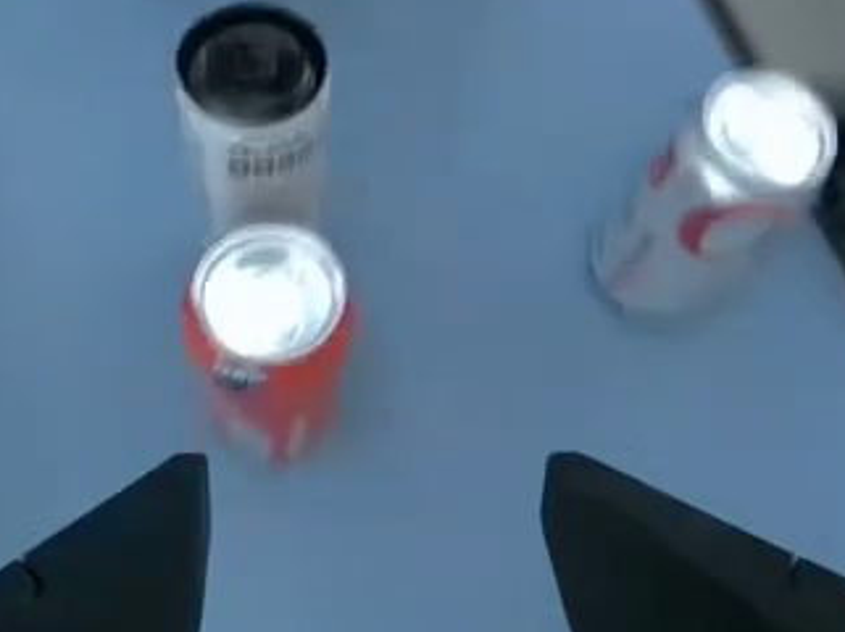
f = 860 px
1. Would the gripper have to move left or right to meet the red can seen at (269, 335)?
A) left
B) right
A) left
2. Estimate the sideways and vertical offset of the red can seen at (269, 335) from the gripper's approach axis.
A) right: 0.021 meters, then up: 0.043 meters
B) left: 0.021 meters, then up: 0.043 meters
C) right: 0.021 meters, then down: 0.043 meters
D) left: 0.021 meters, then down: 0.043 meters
D) left: 0.021 meters, then down: 0.043 meters
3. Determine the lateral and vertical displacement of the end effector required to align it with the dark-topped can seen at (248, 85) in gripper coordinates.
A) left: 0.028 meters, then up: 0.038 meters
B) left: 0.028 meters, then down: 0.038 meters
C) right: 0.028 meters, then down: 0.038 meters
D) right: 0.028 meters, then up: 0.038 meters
A) left: 0.028 meters, then up: 0.038 meters
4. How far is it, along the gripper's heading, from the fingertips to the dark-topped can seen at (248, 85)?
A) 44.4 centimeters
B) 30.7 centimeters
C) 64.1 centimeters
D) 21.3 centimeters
D) 21.3 centimeters
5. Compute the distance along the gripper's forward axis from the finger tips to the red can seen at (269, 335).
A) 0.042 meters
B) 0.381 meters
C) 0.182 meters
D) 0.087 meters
C) 0.182 meters
